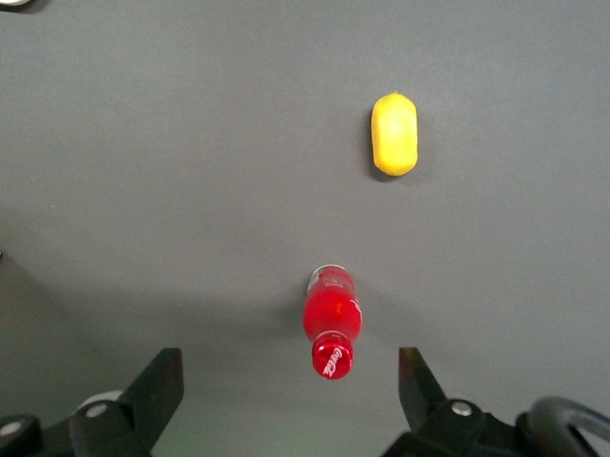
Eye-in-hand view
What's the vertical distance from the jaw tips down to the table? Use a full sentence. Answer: The fingertips are 27.0 centimetres off the table.
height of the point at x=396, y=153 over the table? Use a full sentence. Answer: Measured up from the table, the point at x=396, y=153 is at 4.1 centimetres.
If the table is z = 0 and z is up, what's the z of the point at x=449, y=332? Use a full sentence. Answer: Measured up from the table, the point at x=449, y=332 is at 0.0 centimetres.
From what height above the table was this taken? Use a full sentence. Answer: The camera is 41.8 centimetres above the table.
